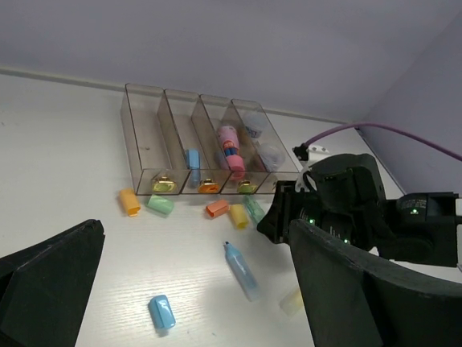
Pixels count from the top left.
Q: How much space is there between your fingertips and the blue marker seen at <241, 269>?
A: 35.8 cm
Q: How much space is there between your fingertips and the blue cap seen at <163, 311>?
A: 28.8 cm
